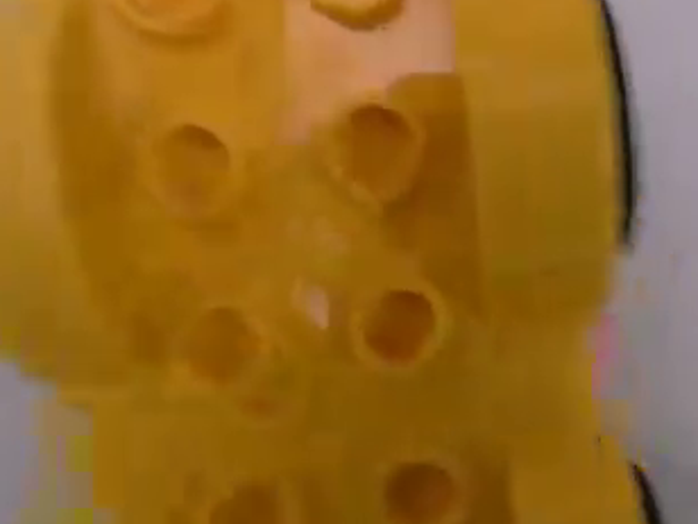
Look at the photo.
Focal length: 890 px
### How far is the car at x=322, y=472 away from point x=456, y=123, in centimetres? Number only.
3.2

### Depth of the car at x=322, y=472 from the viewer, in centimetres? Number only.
7.8

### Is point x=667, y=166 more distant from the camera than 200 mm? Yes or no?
No.

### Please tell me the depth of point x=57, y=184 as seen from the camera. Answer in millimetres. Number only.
73

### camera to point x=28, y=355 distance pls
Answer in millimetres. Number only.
79

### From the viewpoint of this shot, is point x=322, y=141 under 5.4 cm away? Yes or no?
No.

